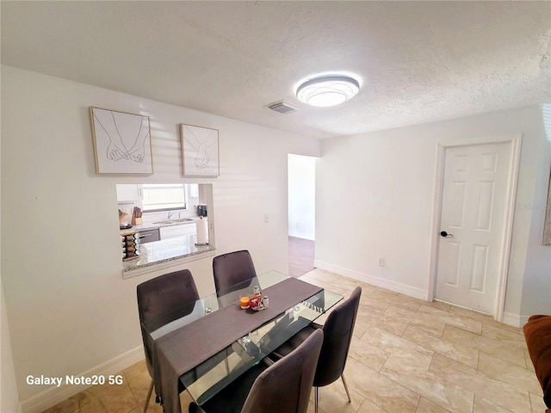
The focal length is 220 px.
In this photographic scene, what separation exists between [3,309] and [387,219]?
389 centimetres

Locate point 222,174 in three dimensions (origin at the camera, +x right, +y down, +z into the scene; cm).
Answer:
(-61, -37, 254)

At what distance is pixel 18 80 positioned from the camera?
4.60 feet

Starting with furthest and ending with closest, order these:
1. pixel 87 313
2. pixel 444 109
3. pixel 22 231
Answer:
1. pixel 444 109
2. pixel 87 313
3. pixel 22 231

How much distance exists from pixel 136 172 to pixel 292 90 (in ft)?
4.81

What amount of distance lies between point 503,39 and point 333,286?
309 centimetres

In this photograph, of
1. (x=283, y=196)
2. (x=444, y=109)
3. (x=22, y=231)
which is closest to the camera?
(x=22, y=231)

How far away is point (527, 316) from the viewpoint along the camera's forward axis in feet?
7.73

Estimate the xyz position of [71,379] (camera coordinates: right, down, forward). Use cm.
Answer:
(-156, 132, 169)

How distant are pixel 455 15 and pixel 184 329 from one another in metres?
2.19

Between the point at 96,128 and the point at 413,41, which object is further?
the point at 96,128

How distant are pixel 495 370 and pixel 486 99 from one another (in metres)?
2.37

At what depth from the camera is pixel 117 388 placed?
1.74 meters

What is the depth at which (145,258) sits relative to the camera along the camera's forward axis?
7.10ft

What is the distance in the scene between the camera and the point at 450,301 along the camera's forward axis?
9.50 ft

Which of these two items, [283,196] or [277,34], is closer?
[277,34]

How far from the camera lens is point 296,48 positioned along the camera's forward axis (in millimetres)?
1213

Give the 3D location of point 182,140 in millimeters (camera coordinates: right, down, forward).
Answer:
(-903, -643, 2150)

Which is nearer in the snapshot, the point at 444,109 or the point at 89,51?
the point at 89,51

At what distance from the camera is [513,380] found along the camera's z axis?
1.76 m

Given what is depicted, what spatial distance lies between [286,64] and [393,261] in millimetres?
3037

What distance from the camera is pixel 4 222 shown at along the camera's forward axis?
1.40 metres

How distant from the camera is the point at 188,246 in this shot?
2.56 meters
